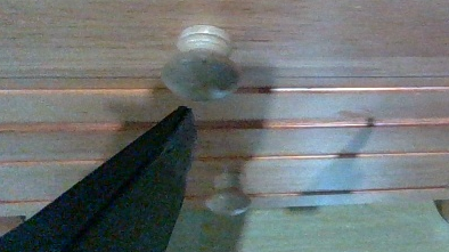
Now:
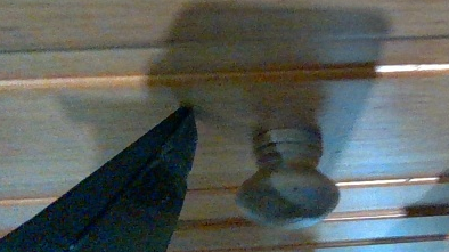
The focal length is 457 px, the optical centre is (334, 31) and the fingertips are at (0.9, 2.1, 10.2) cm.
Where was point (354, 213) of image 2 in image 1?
[268, 121]
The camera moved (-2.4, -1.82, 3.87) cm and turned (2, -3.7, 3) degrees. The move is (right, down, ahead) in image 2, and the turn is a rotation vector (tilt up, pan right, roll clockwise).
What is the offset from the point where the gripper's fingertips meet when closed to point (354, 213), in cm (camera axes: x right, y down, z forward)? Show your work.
Same point in image 1: (268, 121)
Lens distortion: small
With the camera's turn undone = (268, 121) rotated by (-2, 3.7, -3) degrees = (303, 140)
Parallax in y = 140 - 213 = -73 px
Pixels from centre = 140 - 31 = 109 px
Depth = (focal length × move down - pixels from centre × move ahead) / parallax = (457 × (-1.82) - 109 × 3.87) / (-73) = (-831.74 - 421.83) / (-73) = -1253.57 / (-73) = 17.2 cm
Right of the camera = (x - centre x) × depth / focal length = (354 - 334) × 17.2 / 457 = 0.8 cm
Down from the camera = (y - centre y) × depth / focal length = (213 - 31) × 17.2 / 457 = 6.8 cm
From the fingertips = (right, down, depth) - fingertips = (0.8, 6.8, 17.2) - (0.9, 2.1, 10.2) = (-0.1, 4.7, 7.0) cm
Would closing now pinch that exact spot? no
